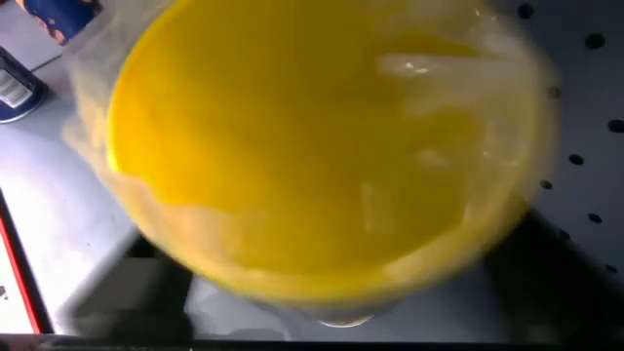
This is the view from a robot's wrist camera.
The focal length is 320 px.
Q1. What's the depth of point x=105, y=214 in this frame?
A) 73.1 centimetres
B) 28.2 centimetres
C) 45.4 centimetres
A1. B

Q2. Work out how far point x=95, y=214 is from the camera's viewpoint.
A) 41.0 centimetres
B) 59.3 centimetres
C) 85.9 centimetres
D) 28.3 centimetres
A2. D

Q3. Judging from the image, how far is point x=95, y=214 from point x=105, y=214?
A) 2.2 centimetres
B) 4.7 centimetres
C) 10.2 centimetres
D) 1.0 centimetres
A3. D

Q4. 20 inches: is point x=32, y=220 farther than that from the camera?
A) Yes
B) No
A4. B

